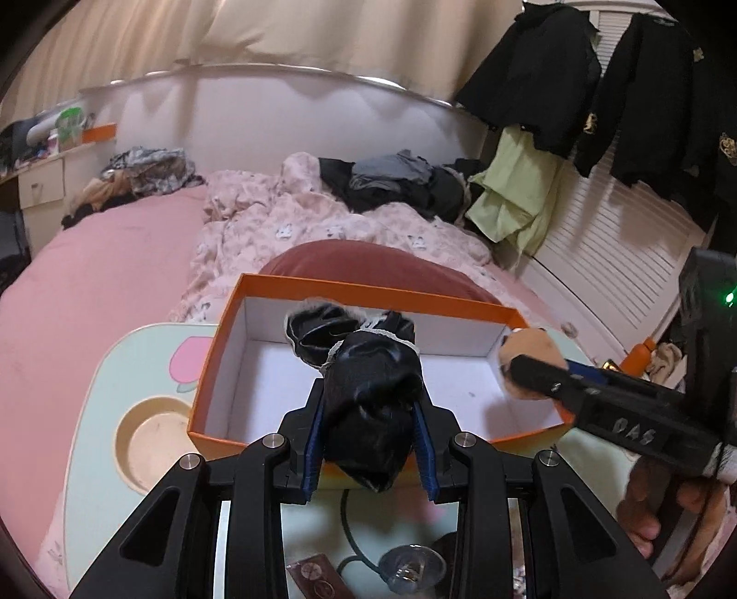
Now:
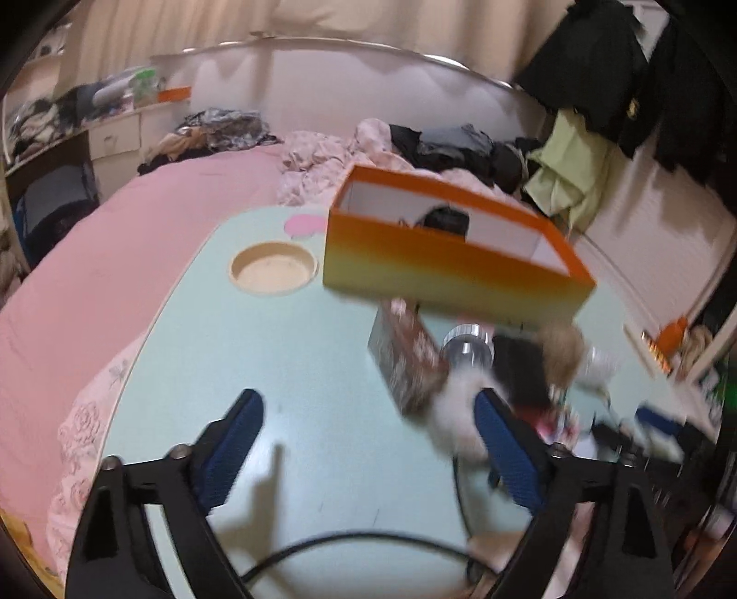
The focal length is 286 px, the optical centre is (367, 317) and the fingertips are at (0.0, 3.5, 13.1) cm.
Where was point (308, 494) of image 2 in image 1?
out of view
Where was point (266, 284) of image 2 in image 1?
[155, 463]
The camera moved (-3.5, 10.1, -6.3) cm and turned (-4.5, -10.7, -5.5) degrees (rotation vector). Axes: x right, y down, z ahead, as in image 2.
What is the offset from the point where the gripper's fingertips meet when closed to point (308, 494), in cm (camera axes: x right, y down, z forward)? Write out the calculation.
In image 1: out of view, so can't triangulate
Estimated depth ≈ 11.6 cm
Right of the camera ≈ -2.8 cm
Down from the camera ≈ 8.5 cm
From the fingertips = (right, down, depth) - fingertips = (-2.8, 8.5, 11.6) - (0.0, 3.5, 13.1) = (-2.8, 5.0, -1.5) cm
Would closing now pinch that exact spot? no
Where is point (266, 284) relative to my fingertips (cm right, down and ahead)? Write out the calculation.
In image 1: (155, 463)
Lens distortion: too large to triangulate
Estimated depth ≈ 21.8 cm
Right of the camera ≈ -8.2 cm
Down from the camera ≈ -2.6 cm
From the fingertips = (right, down, depth) - fingertips = (-8.2, -2.6, 21.8) - (0.0, 3.5, 13.1) = (-8.2, -6.1, 8.7) cm
Would closing now pinch that exact spot? no
